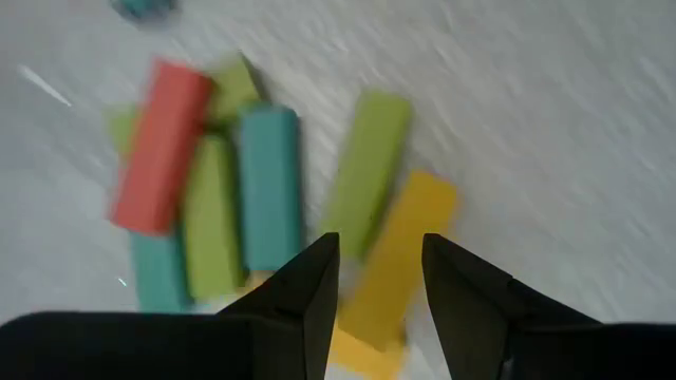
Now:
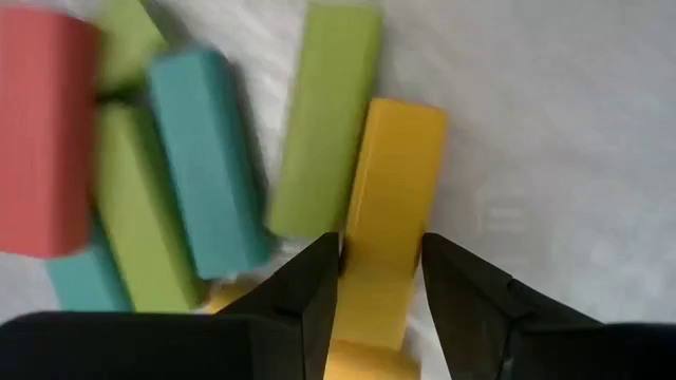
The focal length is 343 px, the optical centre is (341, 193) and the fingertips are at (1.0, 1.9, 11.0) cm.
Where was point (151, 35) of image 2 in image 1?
[248, 92]
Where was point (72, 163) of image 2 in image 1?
[178, 173]
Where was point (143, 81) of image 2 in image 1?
[235, 124]
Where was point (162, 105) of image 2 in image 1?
[246, 144]
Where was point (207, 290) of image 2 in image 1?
[247, 277]
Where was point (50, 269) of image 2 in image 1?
[135, 244]
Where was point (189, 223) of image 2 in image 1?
[248, 229]
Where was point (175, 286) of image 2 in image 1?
[228, 271]
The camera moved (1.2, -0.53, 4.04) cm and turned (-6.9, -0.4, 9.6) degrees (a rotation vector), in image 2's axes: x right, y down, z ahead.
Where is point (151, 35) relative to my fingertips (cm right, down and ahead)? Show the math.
In image 1: (248, 92)
Lens distortion: small
With the camera's turn undone = (248, 92) rotated by (6.9, 0.4, -9.6) degrees = (227, 63)
Disparity in x = 227 - 151 = 76 px
Pixels from centre = 227 - 341 = -114 px
Depth = (focal length × move right - pixels from centre × move ahead) / disparity = (343 × 1.2 - (-114) × 4.04) / 76 = (411.6 - (-460.56)) / 76 = 872.16 / 76 = 11.5 cm
Right of the camera = (x - centre x) × depth / focal length = (151 - 341) × 11.5 / 343 = -6.4 cm
Down from the camera = (y - centre y) × depth / focal length = (35 - 193) × 11.5 / 343 = -5.3 cm
From the fingertips = (right, down, depth) - fingertips = (-6.4, -5.3, 11.5) - (1.0, 1.9, 11.0) = (-7.4, -7.2, 0.5) cm
Is that point where the fingertips would close? no
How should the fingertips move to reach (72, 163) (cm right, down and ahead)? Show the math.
In image 1: (178, 173)
Lens distortion: small
With the camera's turn undone = (178, 173) rotated by (6.9, 0.4, -9.6) degrees = (175, 159)
Disparity in x = 175 - 72 = 103 px
Pixels from centre = 175 - 341 = -166 px
Depth = (focal length × move right - pixels from centre × move ahead) / disparity = (343 × 1.2 - (-166) × 4.04) / 103 = (411.6 - (-670.64)) / 103 = 1082.24 / 103 = 10.5 cm
Right of the camera = (x - centre x) × depth / focal length = (72 - 341) × 10.5 / 343 = -8.2 cm
Down from the camera = (y - centre y) × depth / focal length = (163 - 193) × 10.5 / 343 = -0.9 cm
From the fingertips = (right, down, depth) - fingertips = (-8.2, -0.9, 10.5) - (1.0, 1.9, 11.0) = (-9.2, -2.8, -0.5) cm
Is that point where the fingertips would close? no
